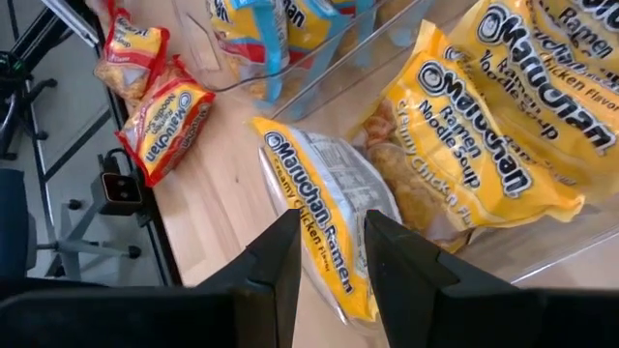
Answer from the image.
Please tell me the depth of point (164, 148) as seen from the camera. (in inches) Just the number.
14.9
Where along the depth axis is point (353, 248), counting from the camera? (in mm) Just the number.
175
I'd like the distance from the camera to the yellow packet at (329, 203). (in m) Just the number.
0.184
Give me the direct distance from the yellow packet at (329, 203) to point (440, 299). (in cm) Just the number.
12.5
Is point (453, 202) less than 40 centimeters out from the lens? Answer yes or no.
yes
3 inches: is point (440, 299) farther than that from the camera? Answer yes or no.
no
